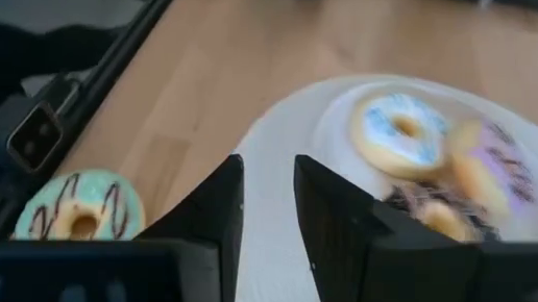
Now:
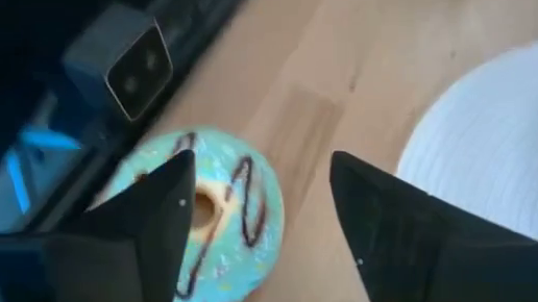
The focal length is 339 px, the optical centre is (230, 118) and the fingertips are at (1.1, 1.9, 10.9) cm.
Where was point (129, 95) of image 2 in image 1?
[29, 156]
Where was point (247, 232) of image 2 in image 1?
[115, 229]
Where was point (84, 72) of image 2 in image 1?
out of view
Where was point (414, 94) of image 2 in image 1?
[237, 126]
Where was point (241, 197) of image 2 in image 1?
[111, 209]
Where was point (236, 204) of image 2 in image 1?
[108, 214]
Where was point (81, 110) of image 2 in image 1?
out of view
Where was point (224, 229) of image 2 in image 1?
[101, 230]
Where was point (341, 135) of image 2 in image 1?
[188, 161]
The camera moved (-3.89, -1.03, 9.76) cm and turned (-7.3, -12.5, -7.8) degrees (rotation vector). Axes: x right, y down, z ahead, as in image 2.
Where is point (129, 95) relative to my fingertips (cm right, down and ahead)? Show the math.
Same point in image 1: (29, 156)
Lens distortion: small, but the parallax is too slight for a reliable depth
Estimated depth ≈ 17.3 cm
Right of the camera = (x - centre x) * depth / focal length = (129 - 230) * 17.3 / 339 = -5.2 cm
Down from the camera = (y - centre y) * depth / focal length = (95 - 118) * 17.3 / 339 = -1.2 cm
Offset = (right, down, depth) - fingertips = (-5.2, -1.2, 17.3) - (1.1, 1.9, 10.9) = (-6.3, -3.1, 6.4) cm
If I closed now, would that point be between the fingertips? no
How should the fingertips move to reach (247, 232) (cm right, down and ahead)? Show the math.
Same point in image 1: (115, 229)
Lens distortion: small
With the camera's turn undone = (115, 229) rotated by (7.3, 12.5, 7.8) degrees = (185, 168)
Parallax in y = 168 - 232 = -64 px
Pixels from centre = 168 - 118 = 50 px
Depth = (focal length * move down - pixels from centre * move ahead) / parallax = (339 * (-1.03) - 50 * 9.76) / (-64) = (-349.17 - 488) / (-64) = -837.17 / (-64) = 13.1 cm
Right of the camera = (x - centre x) * depth / focal length = (247 - 230) * 13.1 / 339 = 0.7 cm
Down from the camera = (y - centre y) * depth / focal length = (232 - 118) * 13.1 / 339 = 4.4 cm
Offset = (right, down, depth) - fingertips = (0.7, 4.4, 13.1) - (1.1, 1.9, 10.9) = (-0.4, 2.5, 2.2) cm
If I closed now, would that point be between the fingertips? no
